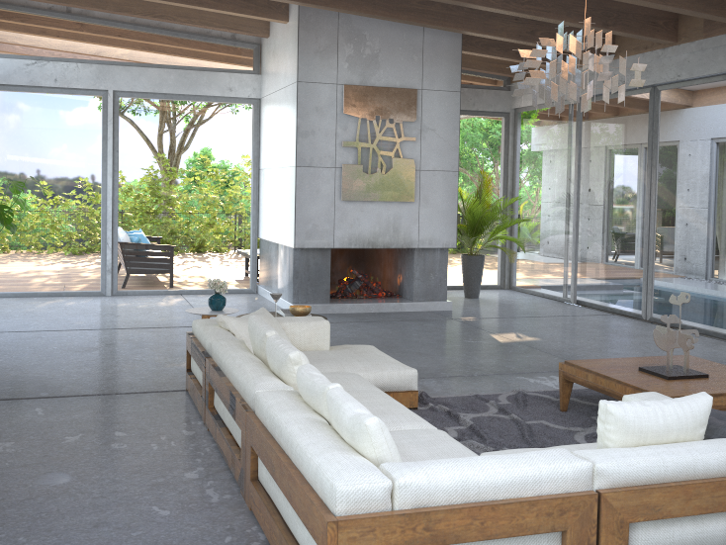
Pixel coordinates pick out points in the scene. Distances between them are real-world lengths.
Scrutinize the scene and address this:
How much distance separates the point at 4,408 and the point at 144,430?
3.68ft

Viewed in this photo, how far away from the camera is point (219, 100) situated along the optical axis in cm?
1178

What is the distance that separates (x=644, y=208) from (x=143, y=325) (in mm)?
5853

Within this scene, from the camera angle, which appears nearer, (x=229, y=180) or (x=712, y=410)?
(x=712, y=410)

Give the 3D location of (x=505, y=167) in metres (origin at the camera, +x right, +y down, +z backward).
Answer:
(2.17, -1.59, -13.19)

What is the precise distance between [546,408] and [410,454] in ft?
7.73

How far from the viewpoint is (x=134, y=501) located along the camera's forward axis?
13.4ft

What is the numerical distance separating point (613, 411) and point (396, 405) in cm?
161

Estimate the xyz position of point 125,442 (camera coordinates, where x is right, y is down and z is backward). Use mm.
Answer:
(-1342, 957, -5026)

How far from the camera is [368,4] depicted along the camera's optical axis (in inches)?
374

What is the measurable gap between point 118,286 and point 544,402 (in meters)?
7.16

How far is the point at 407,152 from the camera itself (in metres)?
10.5

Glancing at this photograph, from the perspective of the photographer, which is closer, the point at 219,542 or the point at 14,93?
the point at 219,542

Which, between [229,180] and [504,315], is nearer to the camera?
[504,315]

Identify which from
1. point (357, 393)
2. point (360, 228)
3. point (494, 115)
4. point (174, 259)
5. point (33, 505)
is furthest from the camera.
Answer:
point (494, 115)

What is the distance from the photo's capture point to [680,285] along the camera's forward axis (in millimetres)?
9708

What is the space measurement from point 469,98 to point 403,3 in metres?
3.48

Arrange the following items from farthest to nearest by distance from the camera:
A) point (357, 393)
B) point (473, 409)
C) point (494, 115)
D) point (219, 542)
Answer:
point (494, 115) > point (473, 409) > point (357, 393) > point (219, 542)

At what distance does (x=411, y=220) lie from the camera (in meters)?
10.6

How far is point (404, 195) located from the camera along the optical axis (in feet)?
34.3

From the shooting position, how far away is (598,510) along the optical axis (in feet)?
10.2

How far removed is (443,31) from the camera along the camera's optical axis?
34.3 feet

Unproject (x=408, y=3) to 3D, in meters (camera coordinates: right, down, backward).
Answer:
(0.50, -3.00, -9.63)
